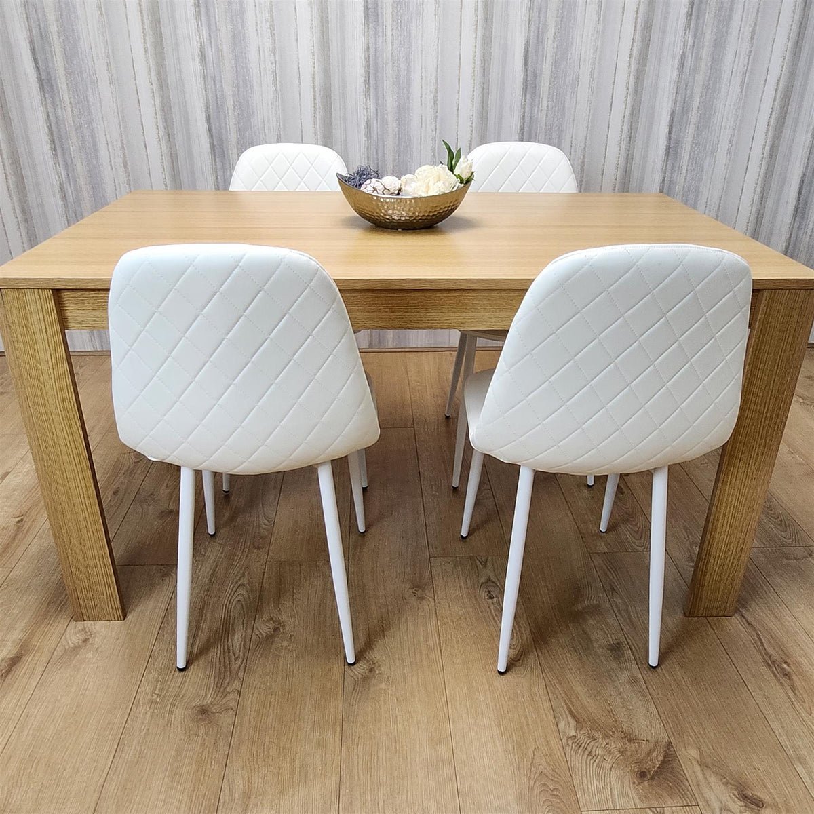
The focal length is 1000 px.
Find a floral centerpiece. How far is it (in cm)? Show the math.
Location: (408, 192)
Edge pixels: (349, 202), (471, 182)
Size in pixels = sqrt((471 - 349)**2 + (202 - 182)**2) = 124 px
True size ~ 26.9 cm
Depth = focal length * true size / size in pixels = 1000 * 26.9 / 124 = 216.9 cm
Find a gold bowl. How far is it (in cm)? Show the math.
Location: (403, 207)
Edge pixels: (351, 206), (456, 207)
Size in pixels = sqrt((456 - 351)**2 + (207 - 206)**2) = 105 px
True size ~ 23.0 cm
Depth = focal length * true size / size in pixels = 1000 * 23.0 / 105 = 219.0 cm
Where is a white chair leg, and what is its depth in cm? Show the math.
Location: (515, 562)
Edge pixels: (500, 671), (526, 467)
Size in pixels = sqrt((526 - 500)**2 + (671 - 467)**2) = 206 px
True size ~ 41.1 cm
Depth = focal length * true size / size in pixels = 1000 * 41.1 / 206 = 199.5 cm
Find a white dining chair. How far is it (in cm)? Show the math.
Location: (239, 380)
Edge pixels: (180, 247), (353, 660)
Size in pixels = sqrt((353 - 180)**2 + (660 - 247)**2) = 448 px
True size ~ 78.0 cm
Depth = focal length * true size / size in pixels = 1000 * 78.0 / 448 = 174.1 cm
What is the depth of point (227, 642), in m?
2.138
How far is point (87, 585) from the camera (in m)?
2.145
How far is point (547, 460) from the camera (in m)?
1.874
